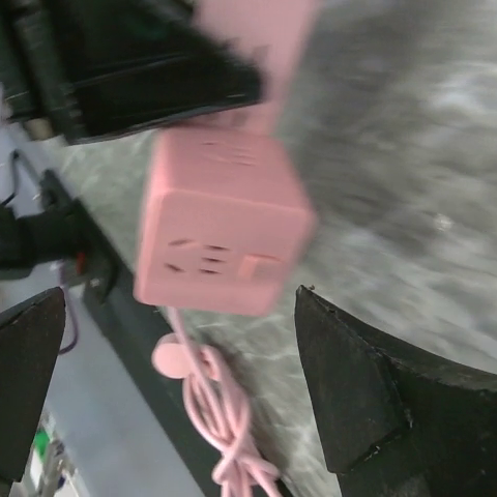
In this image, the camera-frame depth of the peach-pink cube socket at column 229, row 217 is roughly 146 millimeters.
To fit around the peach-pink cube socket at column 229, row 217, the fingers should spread 62 millimeters.
